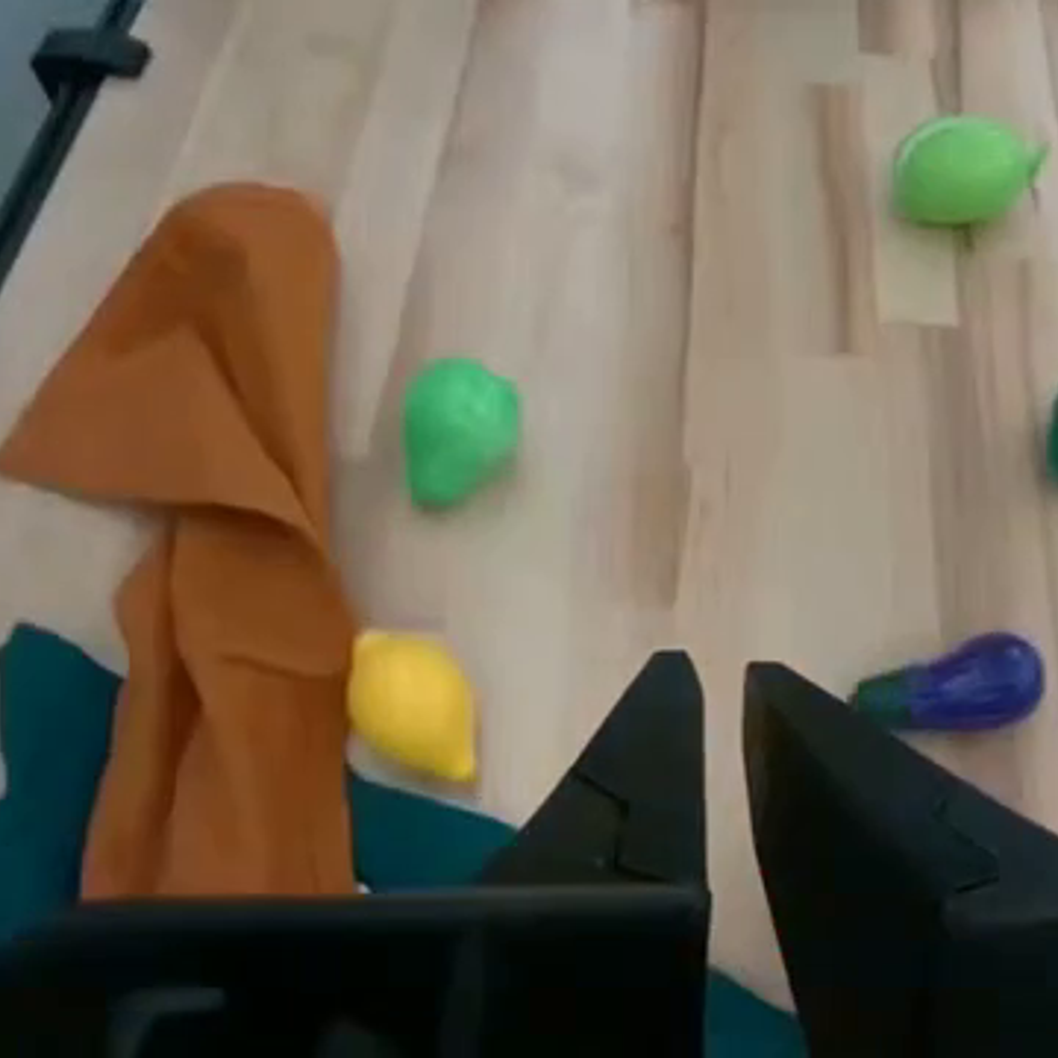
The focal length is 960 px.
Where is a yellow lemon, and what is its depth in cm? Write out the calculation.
Location: (409, 692)
Edges: (411, 636), (411, 768)
Apparent size = 768 - 636 = 132 px
Actual size: about 4.7 cm
Distance from the camera = focal length * actual size / apparent size = 960 * 4.7 / 132 = 34.2 cm
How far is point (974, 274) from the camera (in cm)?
49.1
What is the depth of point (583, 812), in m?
0.070
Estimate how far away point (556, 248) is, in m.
0.487
